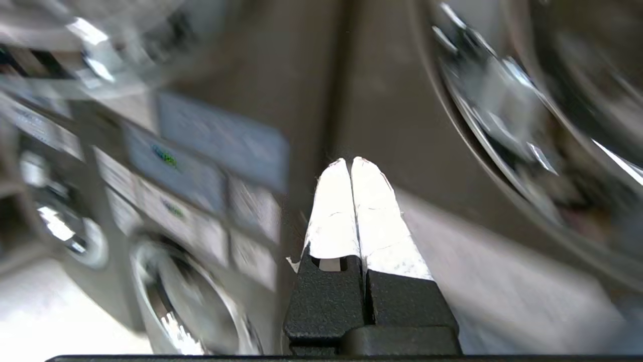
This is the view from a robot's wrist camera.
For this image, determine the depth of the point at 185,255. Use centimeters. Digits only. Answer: 77.2
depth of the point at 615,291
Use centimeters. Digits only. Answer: 28.0
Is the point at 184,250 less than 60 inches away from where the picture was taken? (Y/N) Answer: Y
